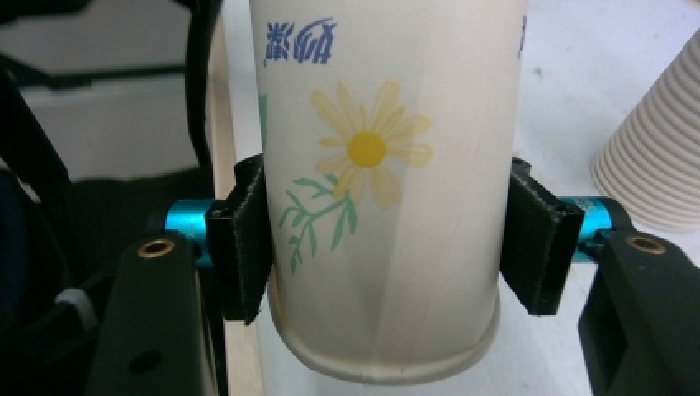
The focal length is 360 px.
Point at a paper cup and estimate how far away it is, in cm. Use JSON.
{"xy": [387, 75], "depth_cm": 6.8}
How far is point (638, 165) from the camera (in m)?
0.200
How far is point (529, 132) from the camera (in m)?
0.259
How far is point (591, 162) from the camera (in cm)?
23.9
